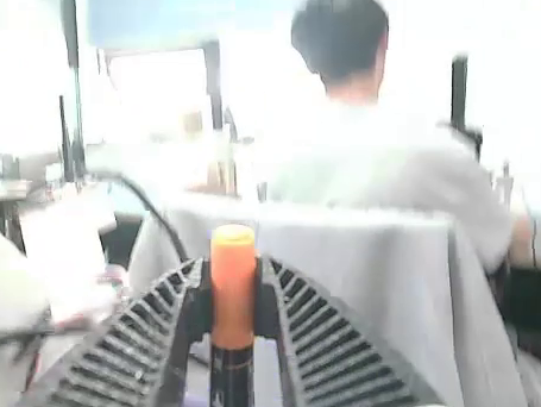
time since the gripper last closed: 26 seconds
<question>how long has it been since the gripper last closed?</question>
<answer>26 seconds</answer>
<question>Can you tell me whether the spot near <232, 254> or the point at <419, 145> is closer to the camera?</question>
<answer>spot near <232, 254></answer>
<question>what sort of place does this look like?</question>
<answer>a bright office or lab workspace</answer>
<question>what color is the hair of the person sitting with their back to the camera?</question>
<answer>their hair is black.</answer>
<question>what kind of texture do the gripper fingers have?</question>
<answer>they have a row of raised ridges running along them.</answer>
